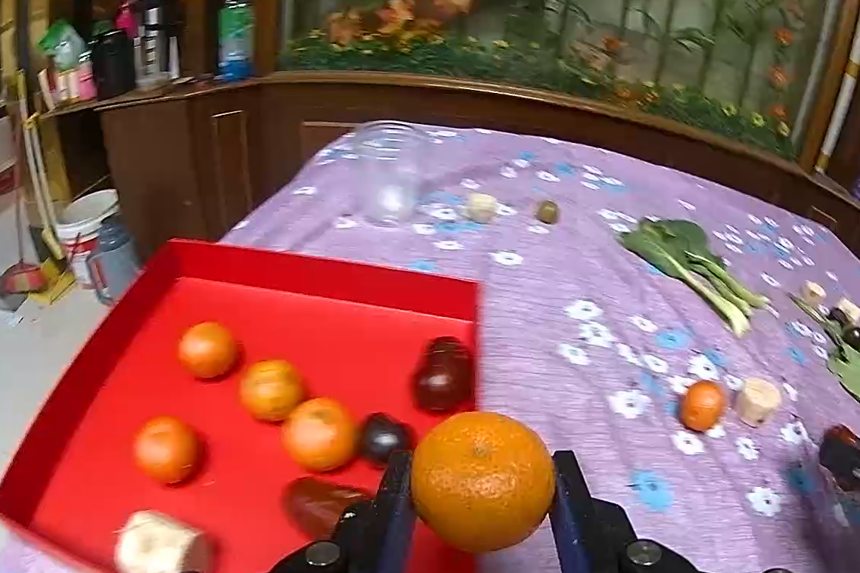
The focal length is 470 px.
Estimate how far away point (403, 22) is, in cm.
109.6
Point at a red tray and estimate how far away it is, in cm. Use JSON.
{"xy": [304, 271], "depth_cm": 30.3}
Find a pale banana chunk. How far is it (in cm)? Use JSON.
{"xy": [156, 548], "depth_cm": 13.4}
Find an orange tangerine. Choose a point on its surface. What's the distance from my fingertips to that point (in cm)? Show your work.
Where the fingertips would meet: at (482, 463), depth ≈ 13.1 cm
Orange tangerine: at (482, 481), depth ≈ 9.9 cm
Ahead = object depth - fingertip depth = 9.9 - 13.1 = -3.2 cm
Right of the fingertips ≈ 0.0 cm
Down from the fingertips ≈ -0.4 cm
Total distance = sqrt(ahead^2 + right^2 + down^2) = sqrt((-3.2)^2 + 0.0^2 + (-0.4)^2) = 3.2 cm
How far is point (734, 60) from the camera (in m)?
1.126
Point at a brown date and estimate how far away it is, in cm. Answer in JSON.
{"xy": [318, 501], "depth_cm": 18.0}
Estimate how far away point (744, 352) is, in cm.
34.8
